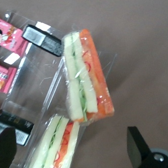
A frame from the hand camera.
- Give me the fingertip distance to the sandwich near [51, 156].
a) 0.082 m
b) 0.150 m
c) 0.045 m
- b) 0.150 m
